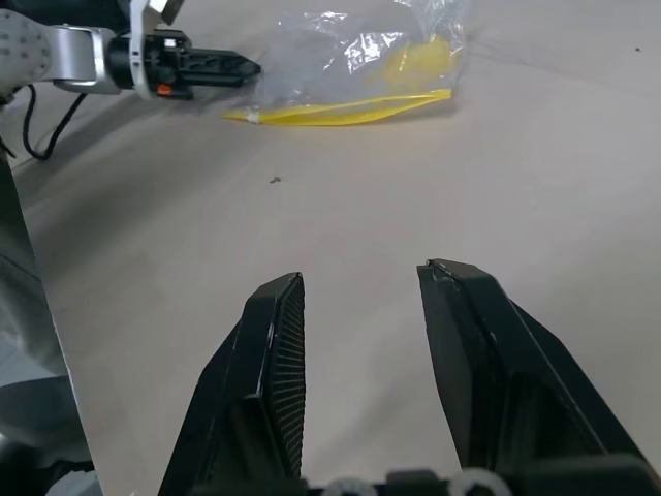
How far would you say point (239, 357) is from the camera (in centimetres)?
6.7

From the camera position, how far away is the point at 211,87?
16.68 inches

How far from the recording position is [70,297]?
10.87 inches

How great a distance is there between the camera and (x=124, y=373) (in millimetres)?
226

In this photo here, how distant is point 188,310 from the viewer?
24.3 centimetres

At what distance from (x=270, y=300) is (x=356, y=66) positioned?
329 millimetres

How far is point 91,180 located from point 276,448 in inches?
14.80

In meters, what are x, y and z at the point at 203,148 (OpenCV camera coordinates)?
(-0.105, -0.086, 0.355)

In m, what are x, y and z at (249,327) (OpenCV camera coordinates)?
(-0.013, 0.014, 0.072)

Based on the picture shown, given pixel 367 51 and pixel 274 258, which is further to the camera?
pixel 367 51

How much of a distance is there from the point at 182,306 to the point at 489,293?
8.32 inches

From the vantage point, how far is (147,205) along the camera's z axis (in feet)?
1.057

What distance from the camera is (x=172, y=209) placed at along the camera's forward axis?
0.309m

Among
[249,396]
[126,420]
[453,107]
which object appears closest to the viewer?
[249,396]

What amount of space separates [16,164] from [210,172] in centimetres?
24.2

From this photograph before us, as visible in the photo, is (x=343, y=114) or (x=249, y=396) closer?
(x=249, y=396)

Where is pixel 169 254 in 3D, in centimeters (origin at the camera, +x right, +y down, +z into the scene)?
(-10.6, 0.5, 27.8)

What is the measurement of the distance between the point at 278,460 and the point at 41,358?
95.2cm

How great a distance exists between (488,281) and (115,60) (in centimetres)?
43.2

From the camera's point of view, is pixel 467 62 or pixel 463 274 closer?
pixel 463 274

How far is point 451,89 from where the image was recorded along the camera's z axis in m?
0.312

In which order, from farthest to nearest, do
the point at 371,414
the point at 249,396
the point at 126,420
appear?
the point at 126,420, the point at 371,414, the point at 249,396

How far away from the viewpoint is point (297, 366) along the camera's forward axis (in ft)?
0.266
